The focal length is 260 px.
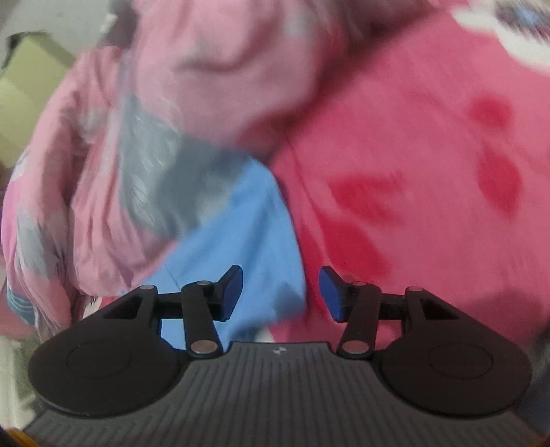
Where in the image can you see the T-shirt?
(240, 224)

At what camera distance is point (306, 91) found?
0.652 ft

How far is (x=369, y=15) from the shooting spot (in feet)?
0.594

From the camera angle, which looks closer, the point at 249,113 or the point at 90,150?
the point at 249,113

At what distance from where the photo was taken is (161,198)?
0.215 m

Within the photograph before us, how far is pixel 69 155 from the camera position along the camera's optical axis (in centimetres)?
39.2

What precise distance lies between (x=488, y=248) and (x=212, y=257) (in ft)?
0.721

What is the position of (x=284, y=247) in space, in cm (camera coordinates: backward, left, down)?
(-20.0, -0.4, 2.5)

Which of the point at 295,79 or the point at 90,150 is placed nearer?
the point at 295,79

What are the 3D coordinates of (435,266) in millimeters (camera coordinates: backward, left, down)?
(-128, -92, 31)

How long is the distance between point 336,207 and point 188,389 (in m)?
0.164

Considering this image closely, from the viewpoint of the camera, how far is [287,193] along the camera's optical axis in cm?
22.1

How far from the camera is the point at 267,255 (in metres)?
0.206

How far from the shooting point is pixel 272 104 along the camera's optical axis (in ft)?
0.634

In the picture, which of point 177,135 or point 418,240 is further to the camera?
point 177,135

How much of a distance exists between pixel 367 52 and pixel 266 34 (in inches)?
4.44

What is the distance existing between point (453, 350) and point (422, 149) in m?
0.155

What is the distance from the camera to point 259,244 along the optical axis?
0.216 metres
